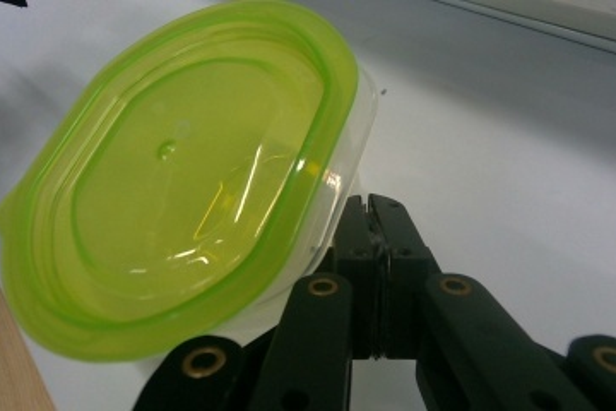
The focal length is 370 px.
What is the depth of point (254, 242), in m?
0.145
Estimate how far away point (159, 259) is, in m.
0.155
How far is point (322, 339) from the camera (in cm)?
5.8
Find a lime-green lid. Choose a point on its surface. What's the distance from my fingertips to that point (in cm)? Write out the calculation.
Where the fingertips would meet: at (362, 226), depth ~ 11.2 cm
Lime-green lid: at (177, 172), depth ~ 17.5 cm
Ahead = object depth - fingertip depth = 17.5 - 11.2 = 6.3 cm
Right of the fingertips ~ -8.2 cm
Down from the fingertips ~ -2.2 cm
Total distance = sqrt(ahead**2 + right**2 + down**2) = sqrt(6.3**2 + (-8.2)**2 + (-2.2)**2) = 10.6 cm
